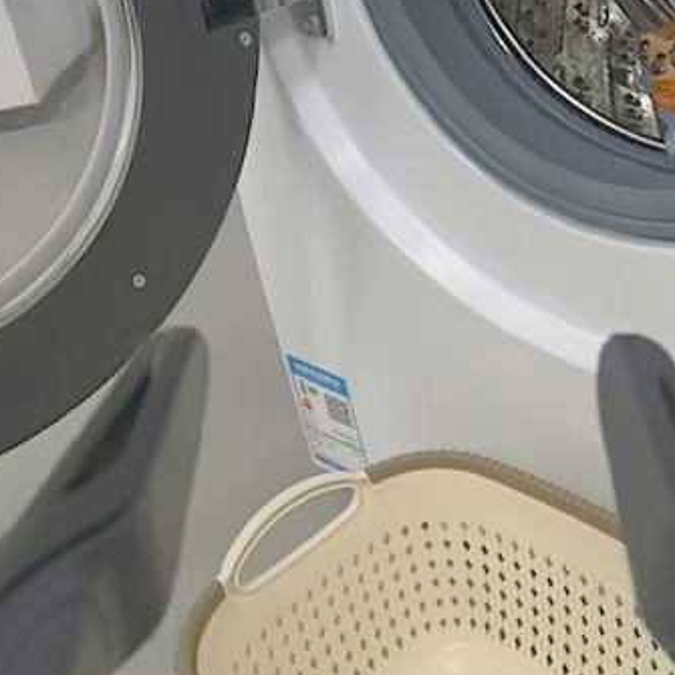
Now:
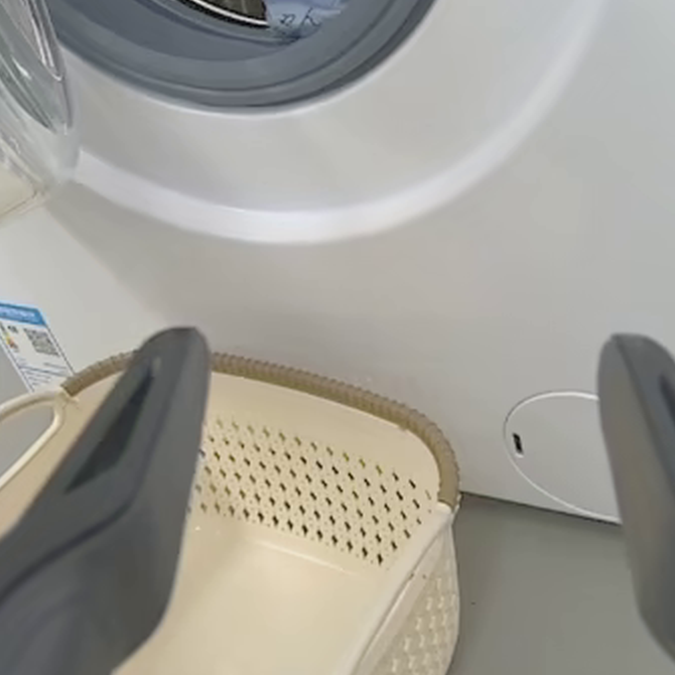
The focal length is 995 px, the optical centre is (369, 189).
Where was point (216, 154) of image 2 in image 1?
[581, 274]
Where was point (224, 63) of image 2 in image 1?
[612, 183]
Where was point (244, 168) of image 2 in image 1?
[611, 294]
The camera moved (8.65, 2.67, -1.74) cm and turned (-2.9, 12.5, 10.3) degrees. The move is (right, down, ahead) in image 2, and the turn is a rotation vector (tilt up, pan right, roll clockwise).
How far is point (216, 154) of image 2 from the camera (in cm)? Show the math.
Match in image 1: (581, 274)
Lens distortion: small
Corrected for the turn = (581, 274) rotated by (2.9, -12.5, -10.3) degrees = (369, 203)
Parallax in x = 369 − 216 = 153 px
Pixels from centre = 369 − 369 = 0 px
Depth = (focal length × move right − pixels from centre × move ahead) / parallax = (995 × 8.65 − 0 × (-1.74)) / 153 = (8606.75 − 0) / 153 = 8606.75 / 153 = 56.3 cm
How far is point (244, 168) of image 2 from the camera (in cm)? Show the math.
Match in image 1: (611, 294)
Lens distortion: small
Corrected for the turn = (611, 294) rotated by (2.9, -12.5, -10.3) degrees = (400, 217)
Parallax in x = 400 − 244 = 156 px
Pixels from centre = 400 − 369 = 31 px
Depth = (focal length × move right − pixels from centre × move ahead) / parallax = (995 × 8.65 − 31 × (-1.74)) / 156 = (8606.75 − (-53.94)) / 156 = 8660.69 / 156 = 55.5 cm
